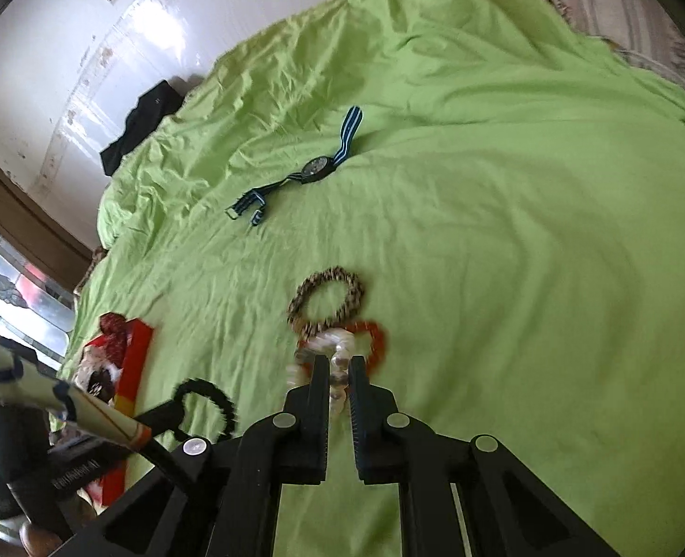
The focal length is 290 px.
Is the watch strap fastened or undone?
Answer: Undone, laid out
Need depth of the green sheet at (503, 246) from the camera. Measure in cm.
Answer: 16 centimeters
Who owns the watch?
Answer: I can't tell from the photo who owns the watch.
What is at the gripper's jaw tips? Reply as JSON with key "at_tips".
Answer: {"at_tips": "whitish band"}
i need the depth for pixel (416, 217)
Measure in cm.
Answer: 21 centimeters
Roughly how far is the green sheet at (503, 246) from the watch at (315, 167) in the actual scene, in cm?
Answer: 24 centimeters
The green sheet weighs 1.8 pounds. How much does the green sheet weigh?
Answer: The green sheet weighs 1.8 pounds.
Is the gap between the camera and the black cloth at (140, 123) smaller than 100 centimeters?
Answer: Yes
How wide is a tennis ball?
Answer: About 6.7 cm
